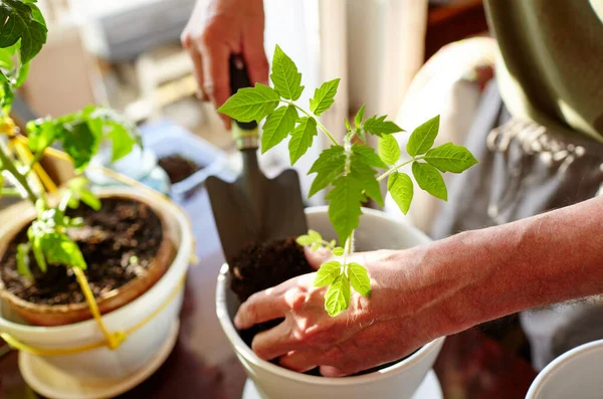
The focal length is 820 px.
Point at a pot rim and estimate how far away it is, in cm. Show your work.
Location: (305, 377)
Endpoints: (218, 319), (437, 349)
Size in pixels = sqrt((437 - 218)^2 + (349 - 319)^2) = 221 px
Physical size: about 16.9 cm
Depth = focal length * physical size / size in pixels = 820 * 16.9 / 221 = 62.7 cm
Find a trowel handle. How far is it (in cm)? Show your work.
Location: (242, 128)
Endpoints: (235, 54), (247, 148)
Size in pixels = sqrt((247 - 235)^2 + (148 - 54)^2) = 95 px
Physical size: about 8.6 cm
Depth = focal length * physical size / size in pixels = 820 * 8.6 / 95 = 74.2 cm
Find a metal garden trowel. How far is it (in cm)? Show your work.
Location: (253, 190)
Endpoints: (235, 55), (259, 240)
Size in pixels = sqrt((259 - 235)^2 + (240 - 55)^2) = 187 px
Physical size: about 17.3 cm
Depth = focal length * physical size / size in pixels = 820 * 17.3 / 187 = 75.9 cm
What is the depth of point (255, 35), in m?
0.761
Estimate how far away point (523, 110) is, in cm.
80.6
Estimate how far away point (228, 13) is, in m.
0.747
